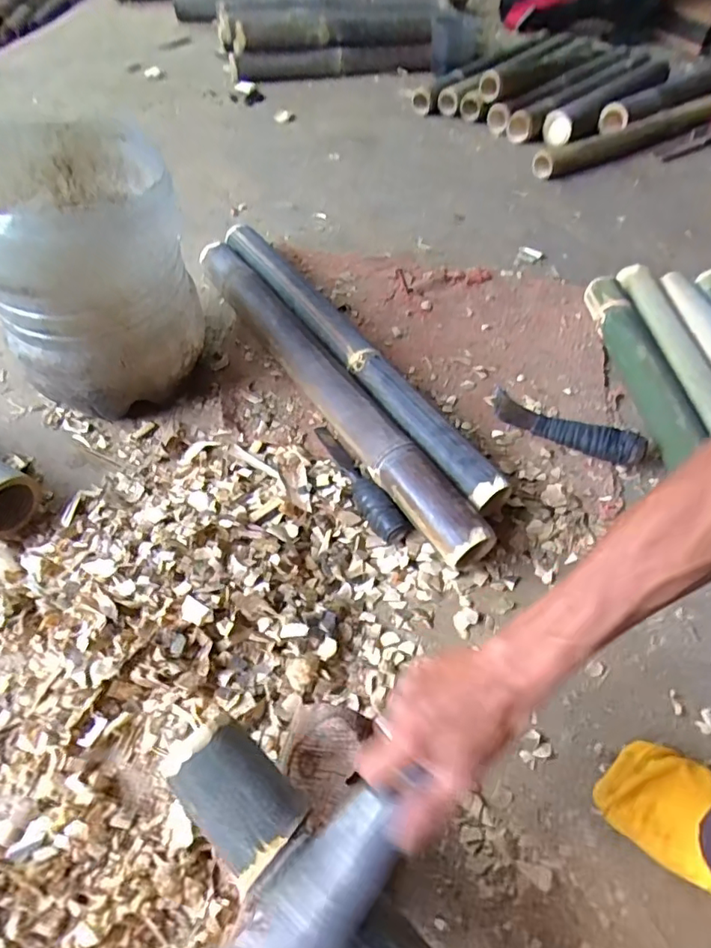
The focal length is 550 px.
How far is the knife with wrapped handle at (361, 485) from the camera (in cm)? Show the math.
Edge pixels: (314, 429), (403, 542)
Real size ~ 17.4 cm
Size in pixels = sqrt((403 - 314)**2 + (542 - 429)**2) = 144 px
Distance from the camera = focal length * real size / size in pixels = 550 * 17.4 / 144 = 66.5 cm
